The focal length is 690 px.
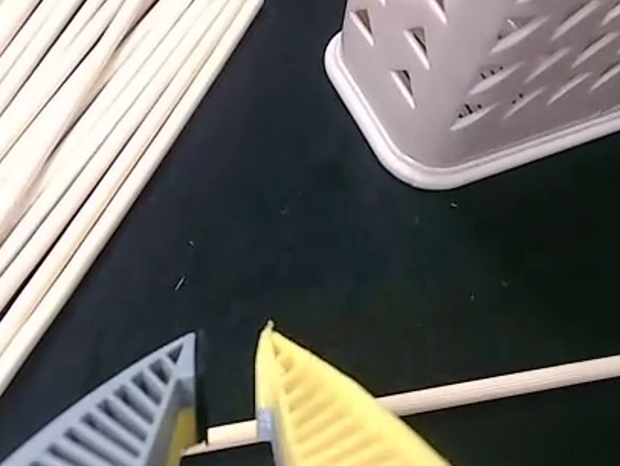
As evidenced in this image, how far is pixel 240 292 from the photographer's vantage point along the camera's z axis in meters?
0.200

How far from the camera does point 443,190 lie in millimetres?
225

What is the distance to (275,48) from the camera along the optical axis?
0.810 ft

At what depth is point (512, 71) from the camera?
0.187m

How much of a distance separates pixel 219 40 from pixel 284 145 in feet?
0.160

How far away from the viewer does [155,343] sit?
0.620 ft

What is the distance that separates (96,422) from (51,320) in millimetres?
93

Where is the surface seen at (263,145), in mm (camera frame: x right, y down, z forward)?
(-15, -28, 225)

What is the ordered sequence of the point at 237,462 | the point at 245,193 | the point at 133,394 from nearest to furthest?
the point at 133,394, the point at 237,462, the point at 245,193

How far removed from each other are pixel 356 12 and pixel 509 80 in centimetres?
5.4

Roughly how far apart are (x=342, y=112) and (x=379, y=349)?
0.273 feet

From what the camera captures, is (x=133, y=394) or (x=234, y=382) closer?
(x=133, y=394)

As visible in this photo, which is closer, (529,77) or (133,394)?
(133,394)

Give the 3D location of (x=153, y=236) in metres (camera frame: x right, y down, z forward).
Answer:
(-0.047, 0.001, 0.205)

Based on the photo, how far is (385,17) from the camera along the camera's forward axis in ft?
0.660

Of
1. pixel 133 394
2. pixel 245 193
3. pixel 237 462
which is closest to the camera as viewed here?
pixel 133 394

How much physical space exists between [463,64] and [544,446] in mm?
101

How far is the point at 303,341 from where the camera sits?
19.5 centimetres

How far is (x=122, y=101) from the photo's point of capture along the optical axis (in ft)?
0.734

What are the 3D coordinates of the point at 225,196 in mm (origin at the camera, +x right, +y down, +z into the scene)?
(-26, -11, 214)

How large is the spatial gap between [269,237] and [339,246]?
2.1 cm

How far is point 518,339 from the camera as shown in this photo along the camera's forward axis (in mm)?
203
